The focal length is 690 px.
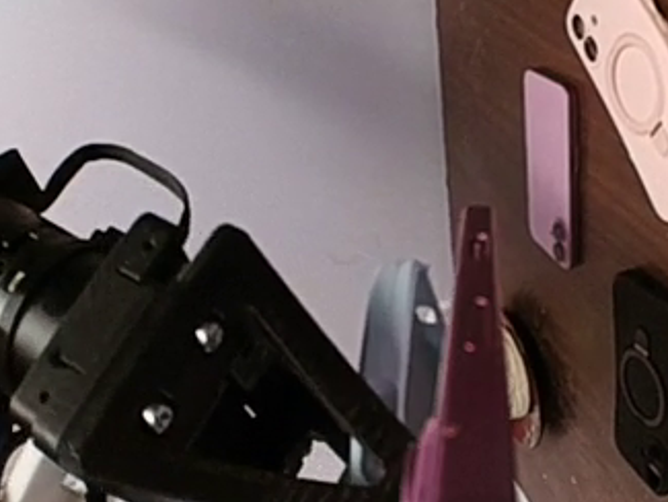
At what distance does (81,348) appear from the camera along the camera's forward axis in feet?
0.50

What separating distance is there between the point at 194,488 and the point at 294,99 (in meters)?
0.68

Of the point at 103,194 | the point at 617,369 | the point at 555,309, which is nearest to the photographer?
the point at 617,369

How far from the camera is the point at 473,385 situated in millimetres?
75

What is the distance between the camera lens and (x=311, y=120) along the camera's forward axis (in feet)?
2.61

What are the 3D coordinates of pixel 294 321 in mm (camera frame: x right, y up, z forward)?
(-9, -16, 154)

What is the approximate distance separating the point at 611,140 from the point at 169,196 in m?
0.55

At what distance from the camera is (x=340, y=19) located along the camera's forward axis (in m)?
0.74

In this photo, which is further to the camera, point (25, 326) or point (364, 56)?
point (364, 56)

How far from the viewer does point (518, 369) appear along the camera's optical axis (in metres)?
0.64

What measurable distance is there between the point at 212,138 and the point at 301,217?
0.502ft

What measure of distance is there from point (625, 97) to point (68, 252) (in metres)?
0.30

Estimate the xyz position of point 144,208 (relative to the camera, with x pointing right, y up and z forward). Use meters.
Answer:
(-0.227, 0.050, 0.811)

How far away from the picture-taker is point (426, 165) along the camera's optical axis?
2.814ft

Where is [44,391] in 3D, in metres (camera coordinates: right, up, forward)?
(-0.067, -0.031, 0.147)

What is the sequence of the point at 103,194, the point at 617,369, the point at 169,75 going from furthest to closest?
1. the point at 103,194
2. the point at 169,75
3. the point at 617,369

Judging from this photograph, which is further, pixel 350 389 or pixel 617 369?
pixel 617 369

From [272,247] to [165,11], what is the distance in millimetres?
325

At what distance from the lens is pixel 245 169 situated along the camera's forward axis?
81.3 centimetres

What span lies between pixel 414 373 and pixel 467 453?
0.10m

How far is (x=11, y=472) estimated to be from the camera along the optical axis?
171mm

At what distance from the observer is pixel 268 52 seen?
744 mm

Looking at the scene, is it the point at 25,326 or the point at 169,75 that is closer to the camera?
the point at 25,326
